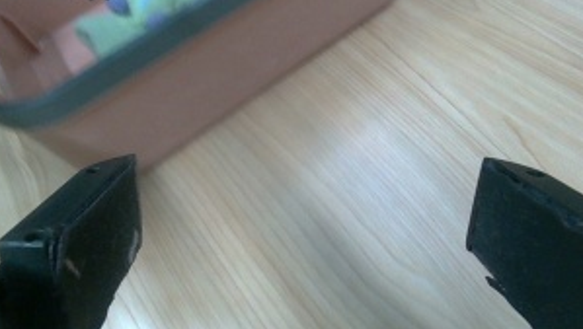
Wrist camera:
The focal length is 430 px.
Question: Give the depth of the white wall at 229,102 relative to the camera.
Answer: There isn't a white wall in this view.

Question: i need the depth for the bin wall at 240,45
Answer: Somewhere near 22.5 cm.

